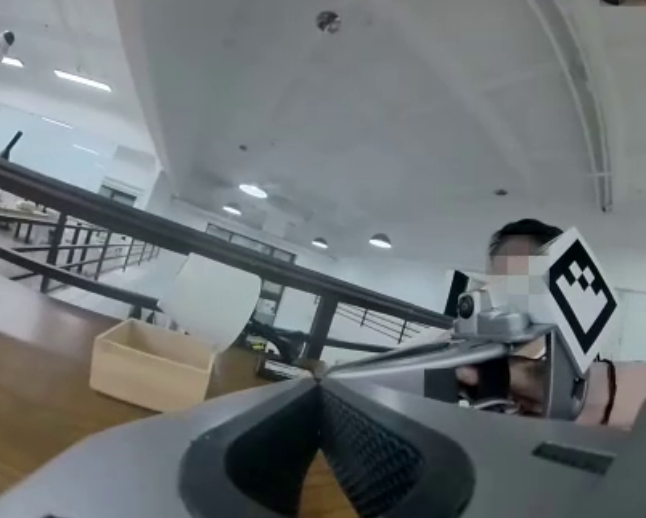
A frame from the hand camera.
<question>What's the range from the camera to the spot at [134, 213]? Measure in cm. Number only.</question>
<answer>51.5</answer>
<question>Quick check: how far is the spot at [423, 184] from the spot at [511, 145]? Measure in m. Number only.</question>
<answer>1.597</answer>
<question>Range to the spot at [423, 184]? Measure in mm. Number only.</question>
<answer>3982</answer>
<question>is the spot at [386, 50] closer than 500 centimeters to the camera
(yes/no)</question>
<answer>Yes.</answer>
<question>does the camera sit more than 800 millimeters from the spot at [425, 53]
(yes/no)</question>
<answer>Yes.</answer>
